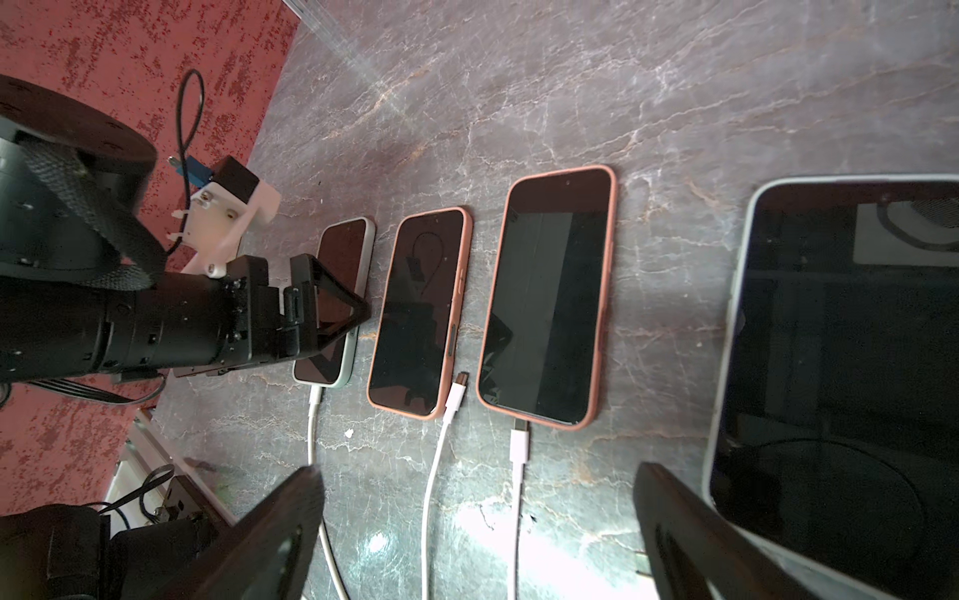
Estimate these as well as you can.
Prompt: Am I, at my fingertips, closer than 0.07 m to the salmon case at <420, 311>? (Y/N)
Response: N

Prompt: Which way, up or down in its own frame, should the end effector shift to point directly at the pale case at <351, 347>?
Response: down

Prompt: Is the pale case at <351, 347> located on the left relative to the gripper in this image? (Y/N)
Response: Y

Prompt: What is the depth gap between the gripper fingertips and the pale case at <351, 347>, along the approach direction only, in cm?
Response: 18.6

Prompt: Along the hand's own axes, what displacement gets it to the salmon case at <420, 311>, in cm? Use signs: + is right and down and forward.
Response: -4.3, 4.1, 16.8

